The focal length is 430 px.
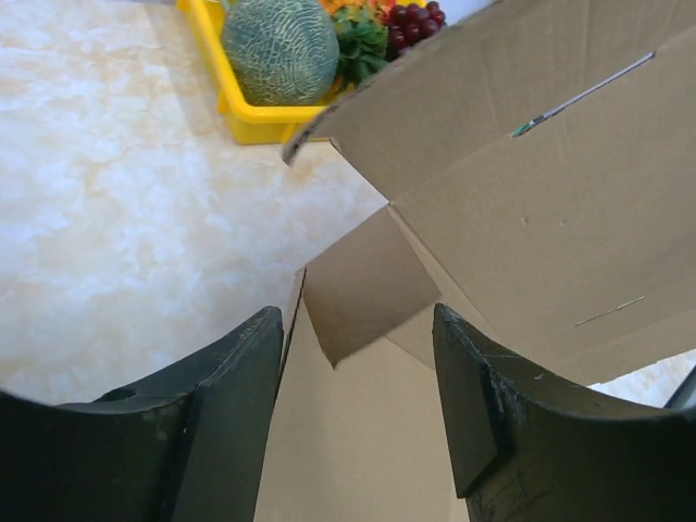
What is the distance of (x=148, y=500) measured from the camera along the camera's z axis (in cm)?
6.1

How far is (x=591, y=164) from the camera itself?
0.728 ft

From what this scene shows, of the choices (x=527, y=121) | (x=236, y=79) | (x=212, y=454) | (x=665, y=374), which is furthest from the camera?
(x=665, y=374)

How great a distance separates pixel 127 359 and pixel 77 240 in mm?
105

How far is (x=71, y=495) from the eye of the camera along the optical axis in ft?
0.151

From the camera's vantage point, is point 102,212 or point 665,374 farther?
point 665,374

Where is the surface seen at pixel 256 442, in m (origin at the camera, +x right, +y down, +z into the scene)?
(-0.025, 0.047, 0.110)

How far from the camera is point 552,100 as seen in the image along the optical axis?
0.662 feet

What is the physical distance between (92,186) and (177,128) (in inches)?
4.10

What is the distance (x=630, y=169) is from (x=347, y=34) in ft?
1.164

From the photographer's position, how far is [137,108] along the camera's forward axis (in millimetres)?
412

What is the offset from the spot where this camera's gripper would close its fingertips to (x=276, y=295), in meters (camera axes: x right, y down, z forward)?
(-0.071, 0.012, 0.241)

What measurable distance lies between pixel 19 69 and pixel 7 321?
236mm

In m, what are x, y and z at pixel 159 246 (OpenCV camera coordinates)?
(-0.166, -0.013, 0.362)

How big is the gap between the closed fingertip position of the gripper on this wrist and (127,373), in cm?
24.0

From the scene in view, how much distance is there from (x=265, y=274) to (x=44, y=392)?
7.31 inches

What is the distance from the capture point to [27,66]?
0.379 m

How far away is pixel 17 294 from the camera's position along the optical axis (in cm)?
30.0

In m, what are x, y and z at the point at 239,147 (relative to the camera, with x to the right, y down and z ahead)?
(-0.120, -0.120, 0.445)

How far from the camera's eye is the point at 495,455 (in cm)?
7.9

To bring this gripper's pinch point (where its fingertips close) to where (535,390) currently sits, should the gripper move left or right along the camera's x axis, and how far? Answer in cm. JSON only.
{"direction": "right", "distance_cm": 3.2}

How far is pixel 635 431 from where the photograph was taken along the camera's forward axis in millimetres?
42

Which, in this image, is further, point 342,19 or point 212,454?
point 342,19

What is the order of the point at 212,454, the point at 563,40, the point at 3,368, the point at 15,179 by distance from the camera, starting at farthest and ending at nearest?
the point at 15,179
the point at 3,368
the point at 563,40
the point at 212,454

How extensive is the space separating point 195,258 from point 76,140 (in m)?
0.147

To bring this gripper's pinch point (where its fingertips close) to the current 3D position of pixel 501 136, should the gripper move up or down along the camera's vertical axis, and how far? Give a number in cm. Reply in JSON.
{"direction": "up", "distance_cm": 8.2}

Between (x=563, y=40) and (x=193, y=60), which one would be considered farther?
(x=193, y=60)
